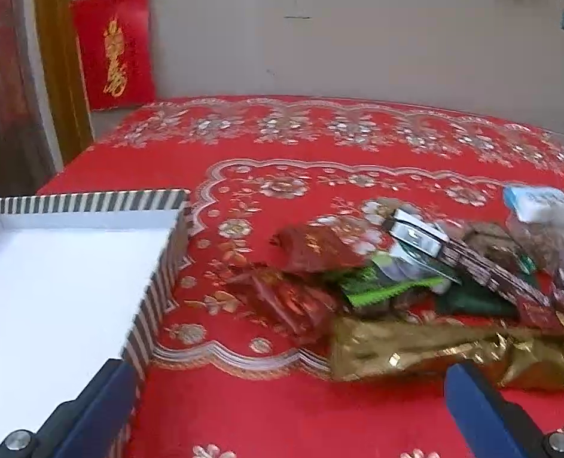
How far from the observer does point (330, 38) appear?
1.991 feet

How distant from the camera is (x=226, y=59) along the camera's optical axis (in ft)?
2.10

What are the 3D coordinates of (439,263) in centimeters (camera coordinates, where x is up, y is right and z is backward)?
(-2.2, 10.4, -22.6)

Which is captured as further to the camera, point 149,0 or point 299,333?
point 149,0

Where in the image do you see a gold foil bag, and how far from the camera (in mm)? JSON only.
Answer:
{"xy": [461, 352], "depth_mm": 166}

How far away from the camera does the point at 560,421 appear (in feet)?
0.49

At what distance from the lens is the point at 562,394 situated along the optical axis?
0.541ft

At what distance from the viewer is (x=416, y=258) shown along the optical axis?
0.22 meters

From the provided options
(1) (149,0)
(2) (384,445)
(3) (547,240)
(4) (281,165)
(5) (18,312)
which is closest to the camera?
(2) (384,445)

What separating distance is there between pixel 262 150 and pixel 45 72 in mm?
494

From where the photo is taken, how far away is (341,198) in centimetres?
35.0

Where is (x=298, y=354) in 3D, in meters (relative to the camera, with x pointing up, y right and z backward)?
(-0.072, 0.010, -0.202)

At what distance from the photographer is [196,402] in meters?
0.17

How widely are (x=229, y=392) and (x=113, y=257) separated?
0.15 meters

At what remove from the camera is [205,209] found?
1.087 feet

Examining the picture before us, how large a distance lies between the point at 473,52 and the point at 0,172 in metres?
0.90

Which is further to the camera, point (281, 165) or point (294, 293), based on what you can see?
point (281, 165)

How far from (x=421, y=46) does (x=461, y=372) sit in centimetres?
66.8
